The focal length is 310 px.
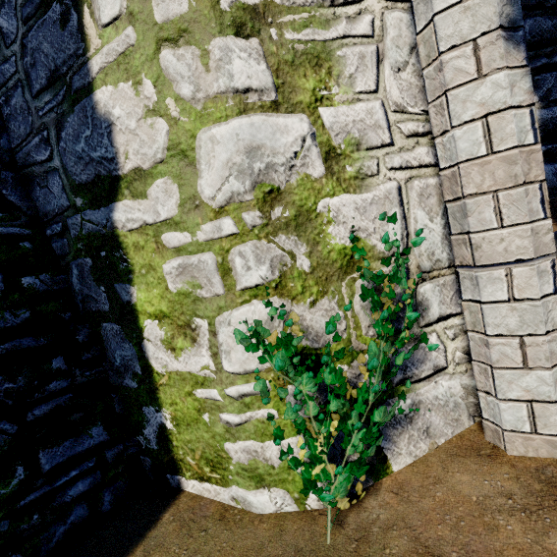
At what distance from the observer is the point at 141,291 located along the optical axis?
272cm

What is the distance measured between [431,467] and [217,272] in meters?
2.27

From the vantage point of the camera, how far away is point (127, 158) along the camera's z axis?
2477 millimetres

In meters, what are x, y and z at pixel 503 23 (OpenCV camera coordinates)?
(1.40, -1.59, 1.92)

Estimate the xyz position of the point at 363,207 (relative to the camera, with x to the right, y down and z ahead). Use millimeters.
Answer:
(655, -545, 2396)

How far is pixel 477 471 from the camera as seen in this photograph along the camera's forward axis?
234 cm

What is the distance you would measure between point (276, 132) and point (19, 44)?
2765mm

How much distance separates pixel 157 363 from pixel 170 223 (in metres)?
1.28

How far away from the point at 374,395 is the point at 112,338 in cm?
248

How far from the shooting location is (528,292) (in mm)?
2103

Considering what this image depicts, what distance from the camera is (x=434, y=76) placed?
2181mm

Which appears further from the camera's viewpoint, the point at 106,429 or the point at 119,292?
the point at 106,429

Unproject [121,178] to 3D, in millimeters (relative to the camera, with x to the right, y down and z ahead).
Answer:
(-1284, -821, 2559)

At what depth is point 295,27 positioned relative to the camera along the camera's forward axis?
2.20 meters

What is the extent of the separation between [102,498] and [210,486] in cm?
107

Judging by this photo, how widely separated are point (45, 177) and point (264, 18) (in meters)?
2.56

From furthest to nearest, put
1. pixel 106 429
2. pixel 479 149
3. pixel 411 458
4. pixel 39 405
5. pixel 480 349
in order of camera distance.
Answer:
pixel 106 429
pixel 39 405
pixel 411 458
pixel 480 349
pixel 479 149

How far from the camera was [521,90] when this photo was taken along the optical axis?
6.49 ft

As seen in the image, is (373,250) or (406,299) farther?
(373,250)

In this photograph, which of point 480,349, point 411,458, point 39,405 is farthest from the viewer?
point 39,405

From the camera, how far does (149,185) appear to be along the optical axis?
7.90 ft

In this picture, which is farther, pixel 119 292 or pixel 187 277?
pixel 119 292

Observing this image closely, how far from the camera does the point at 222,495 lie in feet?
8.91
